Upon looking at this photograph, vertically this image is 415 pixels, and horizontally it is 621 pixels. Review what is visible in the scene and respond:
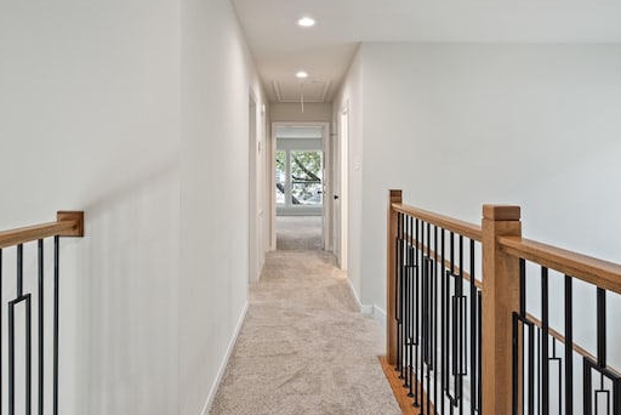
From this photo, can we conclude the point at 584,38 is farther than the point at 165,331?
Yes

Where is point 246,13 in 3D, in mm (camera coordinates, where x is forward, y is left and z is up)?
(3221, 464, 1409)

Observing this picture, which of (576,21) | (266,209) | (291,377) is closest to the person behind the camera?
(291,377)

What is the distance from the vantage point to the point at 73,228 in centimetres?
171

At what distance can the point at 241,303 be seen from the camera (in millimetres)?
3664

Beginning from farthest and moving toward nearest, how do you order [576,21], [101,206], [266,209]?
[266,209], [576,21], [101,206]

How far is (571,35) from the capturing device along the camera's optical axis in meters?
3.77

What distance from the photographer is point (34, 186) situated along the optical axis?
69.9 inches

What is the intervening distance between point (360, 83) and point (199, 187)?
7.70 feet

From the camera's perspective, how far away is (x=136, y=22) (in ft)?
5.72

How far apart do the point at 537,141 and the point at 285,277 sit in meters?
2.94

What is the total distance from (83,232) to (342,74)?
3996 mm

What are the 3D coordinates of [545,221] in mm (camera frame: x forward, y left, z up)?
(4078, -2098, -121)

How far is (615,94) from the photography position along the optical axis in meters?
4.03

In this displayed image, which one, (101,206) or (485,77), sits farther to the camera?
(485,77)

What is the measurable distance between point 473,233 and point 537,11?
99.1 inches

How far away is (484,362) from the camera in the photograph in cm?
144

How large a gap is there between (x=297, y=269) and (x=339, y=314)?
1.79 metres

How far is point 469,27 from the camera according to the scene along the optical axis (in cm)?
353

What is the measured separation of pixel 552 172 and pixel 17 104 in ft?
13.3

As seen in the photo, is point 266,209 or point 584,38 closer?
point 584,38

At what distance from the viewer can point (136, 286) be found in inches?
70.0

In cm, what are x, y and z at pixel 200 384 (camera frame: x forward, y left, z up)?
(216, 52, -83)
